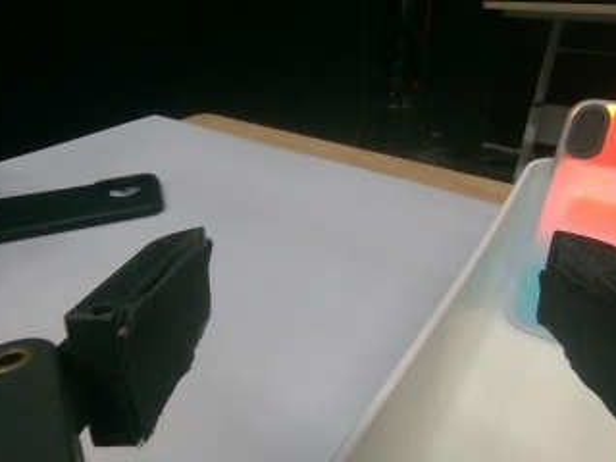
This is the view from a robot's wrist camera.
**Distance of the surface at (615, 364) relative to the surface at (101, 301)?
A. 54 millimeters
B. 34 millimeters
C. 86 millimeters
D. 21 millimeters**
C

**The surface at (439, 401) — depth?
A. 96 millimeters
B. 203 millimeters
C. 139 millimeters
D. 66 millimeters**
B

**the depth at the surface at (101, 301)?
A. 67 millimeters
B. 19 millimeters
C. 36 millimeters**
A

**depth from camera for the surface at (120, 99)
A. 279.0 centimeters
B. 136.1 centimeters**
B

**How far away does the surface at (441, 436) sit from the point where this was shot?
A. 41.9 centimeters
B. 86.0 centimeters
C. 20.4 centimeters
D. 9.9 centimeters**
C

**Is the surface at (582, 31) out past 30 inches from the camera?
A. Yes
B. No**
A

